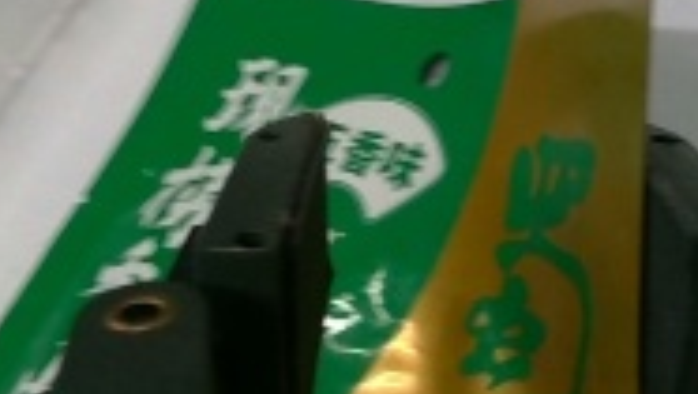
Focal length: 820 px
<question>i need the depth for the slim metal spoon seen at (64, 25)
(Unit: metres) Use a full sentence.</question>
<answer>There isn't a slim metal spoon in this view.</answer>
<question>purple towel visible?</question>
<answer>No.</answer>
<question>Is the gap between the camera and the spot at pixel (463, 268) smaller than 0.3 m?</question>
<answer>Yes.</answer>
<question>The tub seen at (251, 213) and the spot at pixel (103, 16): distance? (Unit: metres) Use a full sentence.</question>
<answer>I can't spot any tub.</answer>
